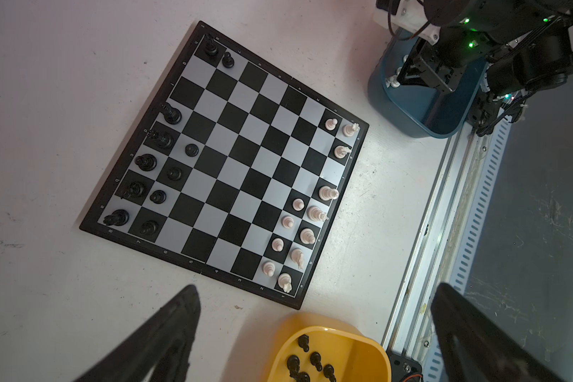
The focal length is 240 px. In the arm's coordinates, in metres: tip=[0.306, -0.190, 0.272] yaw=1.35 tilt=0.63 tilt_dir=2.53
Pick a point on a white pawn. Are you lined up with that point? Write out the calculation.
White pawn: at (268, 266)
Where the gripper would land if it went straight down: (263, 224)
Offset right in the picture ~ 0.007 m
Offset up in the picture ~ -0.052 m
Picture right, in the arm's axes = (cos(yaw), sin(yaw)) = (cos(1.35), sin(1.35)) = (0.219, 0.976)
Picture up, in the arm's axes = (-sin(yaw), cos(yaw)) = (-0.976, 0.219)
Move = offset right * picture right + offset up * picture up = 0.007 * (0.219, 0.976) + (-0.052) * (-0.976, 0.219) = (0.052, -0.005) m
Goal = tip + move = (0.306, -0.190) + (0.052, -0.005) = (0.358, -0.195) m
Length of the move = sqrt(0.052**2 + (-0.005)**2) = 0.052 m
Lined up (within 0.02 m)? 0.052 >= 0.02, so no
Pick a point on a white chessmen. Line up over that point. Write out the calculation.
White chessmen: at (328, 193)
Where the gripper would land if it went straight down: (263, 224)
Offset right in the picture ~ 0.085 m
Offset up in the picture ~ 0.038 m
Picture right, in the arm's axes = (cos(yaw), sin(yaw)) = (cos(1.35), sin(1.35)) = (0.219, 0.976)
Picture up, in the arm's axes = (-sin(yaw), cos(yaw)) = (-0.976, 0.219)
Move = offset right * picture right + offset up * picture up = 0.085 * (0.219, 0.976) + 0.038 * (-0.976, 0.219) = (-0.018, 0.091) m
Goal = tip + move = (0.306, -0.190) + (-0.018, 0.091) = (0.288, -0.099) m
Length of the move = sqrt((-0.018)**2 + 0.091**2) = 0.093 m
Lined up to begin with (within 0.02 m)? 0.093 >= 0.02, so no
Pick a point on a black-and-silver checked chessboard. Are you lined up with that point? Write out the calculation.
Black-and-silver checked chessboard: at (254, 116)
Where the gripper would land if it went straight down: (263, 224)
Offset right in the picture ~ -0.015 m
Offset up in the picture ~ 0.140 m
Picture right, in the arm's axes = (cos(yaw), sin(yaw)) = (cos(1.35), sin(1.35)) = (0.219, 0.976)
Picture up, in the arm's axes = (-sin(yaw), cos(yaw)) = (-0.976, 0.219)
Move = offset right * picture right + offset up * picture up = -0.015 * (0.219, 0.976) + 0.140 * (-0.976, 0.219) = (-0.140, 0.016) m
Goal = tip + move = (0.306, -0.190) + (-0.140, 0.016) = (0.166, -0.174) m
Length of the move = sqrt((-0.140)**2 + 0.016**2) = 0.141 m
Lined up (within 0.02 m)? 0.141 >= 0.02, so no
